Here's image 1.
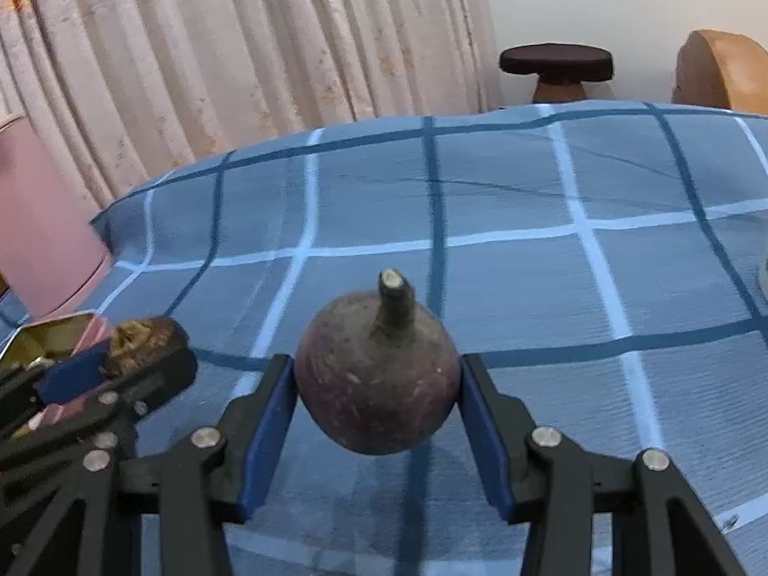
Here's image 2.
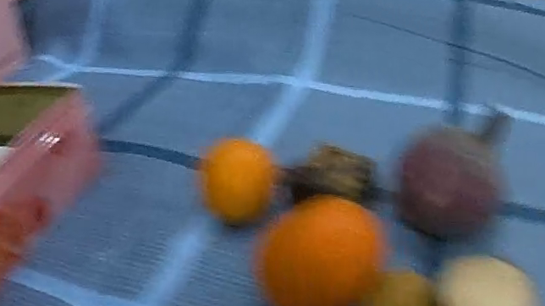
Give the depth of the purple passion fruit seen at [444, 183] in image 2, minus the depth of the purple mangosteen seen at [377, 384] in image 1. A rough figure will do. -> 4 in
